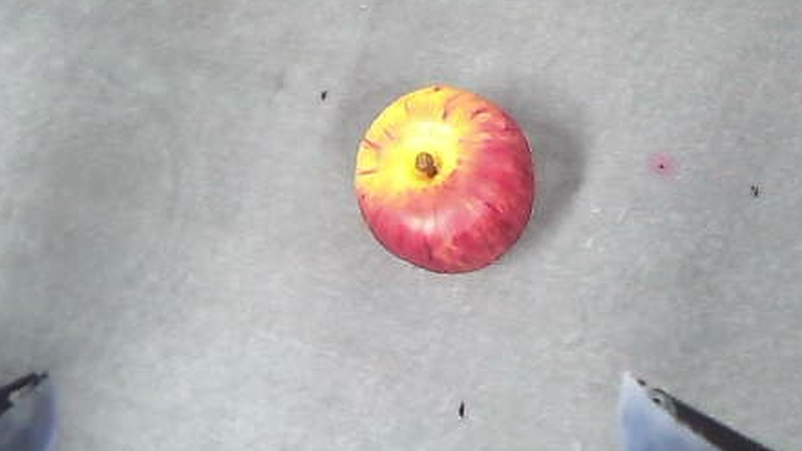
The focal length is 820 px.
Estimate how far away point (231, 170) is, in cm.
40.0
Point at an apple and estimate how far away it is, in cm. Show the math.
Pixel: (444, 181)
Opposite edges: (445, 86), (445, 272)
Span in pixels = 272 - 86 = 186 px
Actual span ≈ 7.2 cm
Depth = focal length · actual span / span in pixels = 820 · 7.2 / 186 = 31.7 cm
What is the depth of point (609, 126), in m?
0.361
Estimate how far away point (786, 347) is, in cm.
31.7
